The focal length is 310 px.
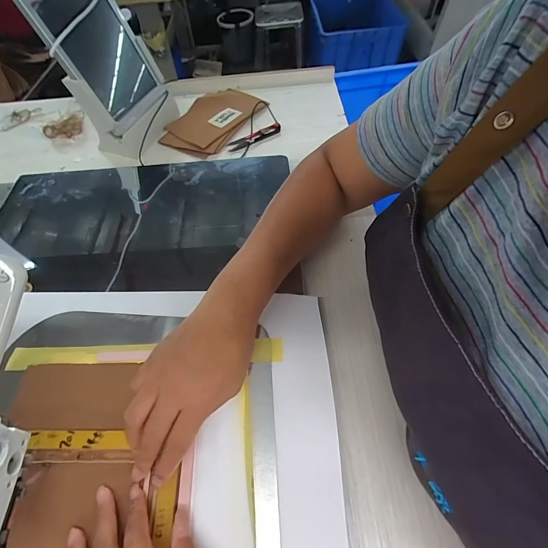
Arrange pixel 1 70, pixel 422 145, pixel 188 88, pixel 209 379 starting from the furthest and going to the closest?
1. pixel 1 70
2. pixel 188 88
3. pixel 422 145
4. pixel 209 379

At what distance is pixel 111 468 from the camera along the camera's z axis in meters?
0.274

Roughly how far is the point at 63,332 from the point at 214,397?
21.5 centimetres

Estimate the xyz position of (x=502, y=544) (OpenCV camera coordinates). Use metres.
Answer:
(0.123, 0.146, 0.193)

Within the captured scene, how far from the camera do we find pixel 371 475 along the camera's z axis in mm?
288

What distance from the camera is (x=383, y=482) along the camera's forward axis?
286 millimetres

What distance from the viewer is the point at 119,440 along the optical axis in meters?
0.284

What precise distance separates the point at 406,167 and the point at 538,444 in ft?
0.736

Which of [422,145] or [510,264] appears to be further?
[422,145]

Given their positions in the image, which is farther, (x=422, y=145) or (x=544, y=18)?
(x=422, y=145)

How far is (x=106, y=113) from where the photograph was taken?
45.6 cm

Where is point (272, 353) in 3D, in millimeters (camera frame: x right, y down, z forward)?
(-4, 81, 328)

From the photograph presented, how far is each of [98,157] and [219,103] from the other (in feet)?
0.838

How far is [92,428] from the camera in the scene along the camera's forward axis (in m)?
0.292

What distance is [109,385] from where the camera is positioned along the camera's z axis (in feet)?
1.027

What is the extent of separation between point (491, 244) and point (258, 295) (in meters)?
0.175

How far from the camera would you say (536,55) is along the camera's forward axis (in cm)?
19.0

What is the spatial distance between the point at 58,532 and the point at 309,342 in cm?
27.1

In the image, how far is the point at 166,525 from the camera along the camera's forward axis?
25.3 cm

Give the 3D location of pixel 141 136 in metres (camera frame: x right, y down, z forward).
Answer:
(-0.239, -0.246, 0.514)

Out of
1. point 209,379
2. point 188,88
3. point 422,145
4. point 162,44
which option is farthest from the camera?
point 162,44

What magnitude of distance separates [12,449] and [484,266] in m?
0.338
